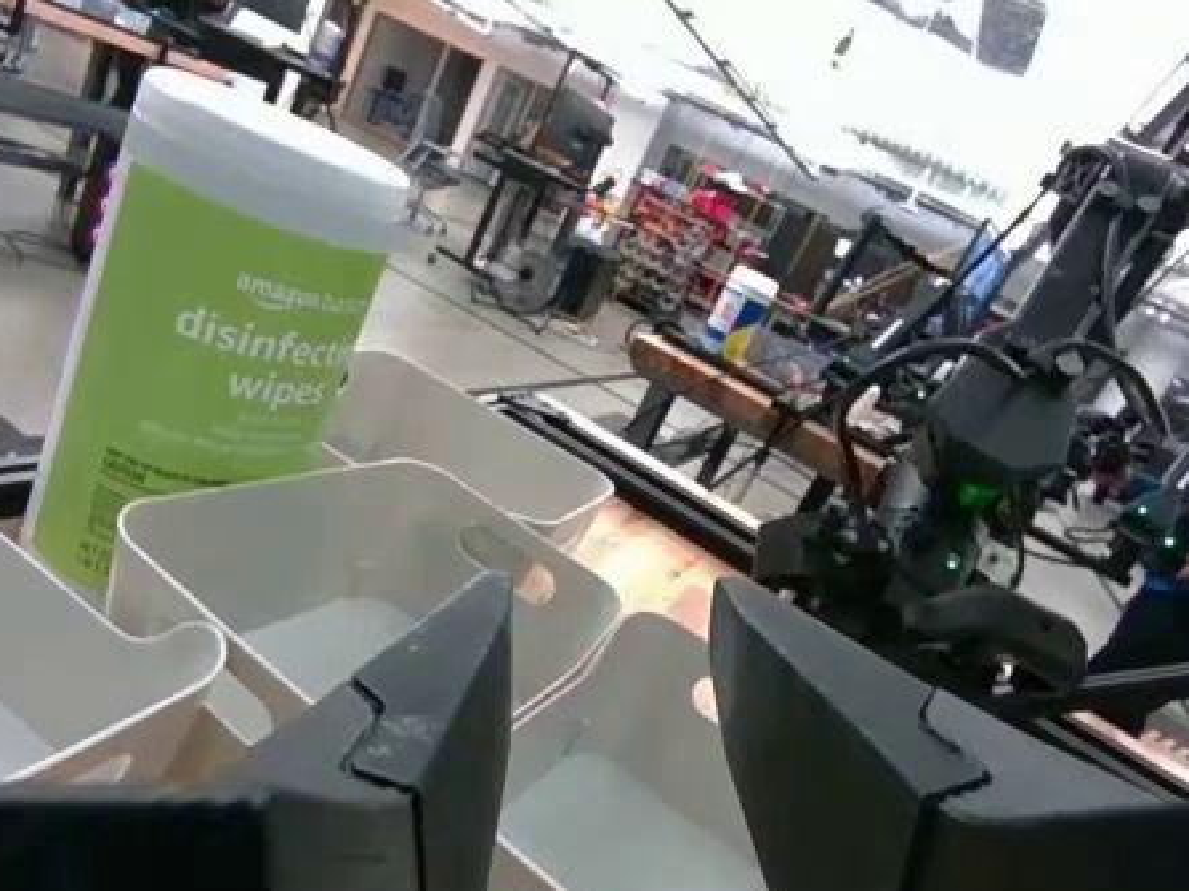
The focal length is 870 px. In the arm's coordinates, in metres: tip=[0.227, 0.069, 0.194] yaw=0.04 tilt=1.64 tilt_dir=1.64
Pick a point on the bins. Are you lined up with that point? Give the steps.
Bins: at (602, 769)
Spot straight below the gripper: below the image
Offset right in the image ≈ 0.101 m
Offset up in the image ≈ 0.255 m
Image right, in the arm's axes = (cos(yaw), sin(yaw)) = (cos(0.04), sin(0.04)) = (0.999, 0.040)
Image up, in the arm's axes = (-sin(yaw), cos(yaw)) = (-0.040, 0.999)
Move = offset right · image right + offset up · image up = 0.101 · (0.999, 0.040) + 0.255 · (-0.040, 0.999) = (0.091, 0.259) m
Target = tip + move = (0.227, 0.069) + (0.091, 0.259) = (0.318, 0.328) m
Distance to move = √(0.091² + 0.259²) = 0.275 m
Lined up (within 0.02 m)? 0.275 ≥ 0.02, so no
